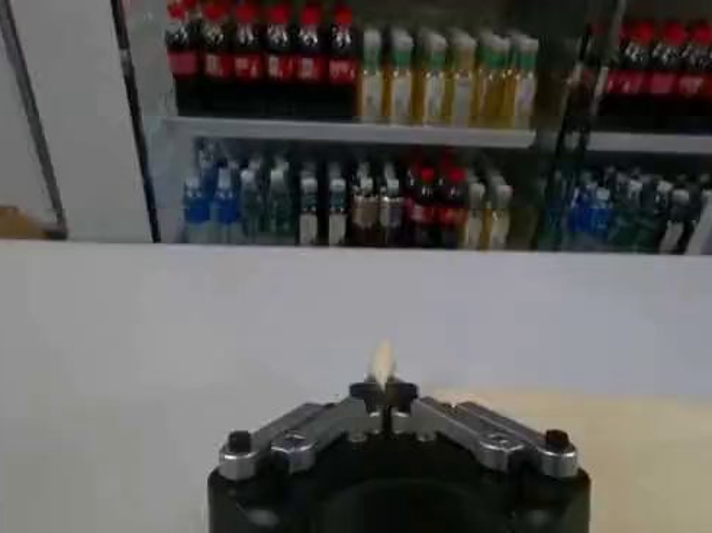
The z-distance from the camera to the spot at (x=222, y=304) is 0.37 m.
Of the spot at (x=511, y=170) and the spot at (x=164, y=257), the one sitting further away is the spot at (x=511, y=170).
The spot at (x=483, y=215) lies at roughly 1.27 m from the camera.
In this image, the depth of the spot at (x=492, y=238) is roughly 1.29 m.
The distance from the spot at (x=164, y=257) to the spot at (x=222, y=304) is 0.10 m.
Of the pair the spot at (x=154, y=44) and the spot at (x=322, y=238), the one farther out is the spot at (x=322, y=238).
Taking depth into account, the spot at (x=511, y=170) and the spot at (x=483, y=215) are 0.16 m apart.
